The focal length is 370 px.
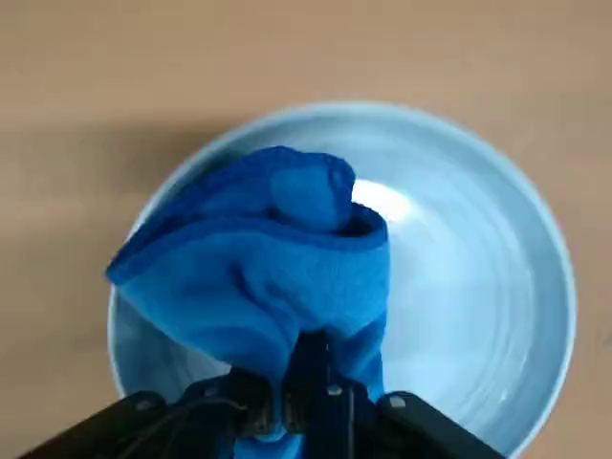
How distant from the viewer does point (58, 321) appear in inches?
6.91

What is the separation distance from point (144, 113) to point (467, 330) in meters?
0.177

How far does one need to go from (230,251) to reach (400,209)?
77 millimetres

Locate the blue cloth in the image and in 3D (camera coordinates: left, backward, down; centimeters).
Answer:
(273,258), at (1.3, -13.5, 0.9)

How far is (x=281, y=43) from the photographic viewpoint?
15.4 centimetres

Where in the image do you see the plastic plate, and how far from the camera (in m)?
[478,277], 0.170 m

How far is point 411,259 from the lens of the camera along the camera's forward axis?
16.8 cm

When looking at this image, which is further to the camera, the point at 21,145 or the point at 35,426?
the point at 35,426

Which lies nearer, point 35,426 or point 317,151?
point 317,151

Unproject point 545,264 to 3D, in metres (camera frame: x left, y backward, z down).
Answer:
(-0.100, -0.156, 0.013)

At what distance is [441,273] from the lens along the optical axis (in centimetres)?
17.0

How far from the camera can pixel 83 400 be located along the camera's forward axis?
184mm

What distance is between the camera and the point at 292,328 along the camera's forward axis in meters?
0.136

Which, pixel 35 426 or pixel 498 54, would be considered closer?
pixel 498 54

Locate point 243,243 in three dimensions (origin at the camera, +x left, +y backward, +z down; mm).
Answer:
(24, -134, 4)

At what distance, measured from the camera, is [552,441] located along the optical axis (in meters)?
0.198

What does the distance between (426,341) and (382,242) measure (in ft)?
0.214

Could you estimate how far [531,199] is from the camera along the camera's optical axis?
0.144m

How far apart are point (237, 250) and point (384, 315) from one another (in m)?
0.069
